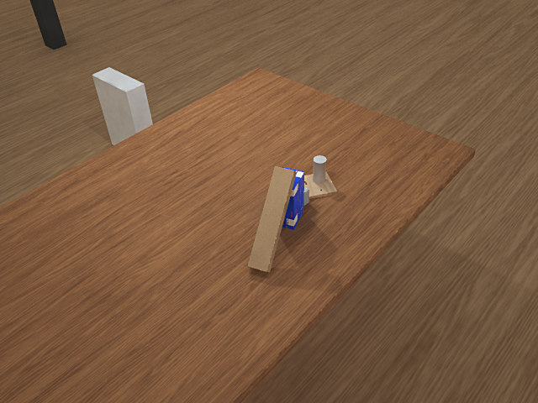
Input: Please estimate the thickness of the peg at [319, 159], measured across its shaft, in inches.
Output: 1.4 in
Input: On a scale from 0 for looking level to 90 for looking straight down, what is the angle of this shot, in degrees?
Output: 41 degrees
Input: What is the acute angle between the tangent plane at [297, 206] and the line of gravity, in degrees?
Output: 0 degrees
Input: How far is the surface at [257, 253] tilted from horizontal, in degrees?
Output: 41 degrees
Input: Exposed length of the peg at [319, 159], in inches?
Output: 2.7 in
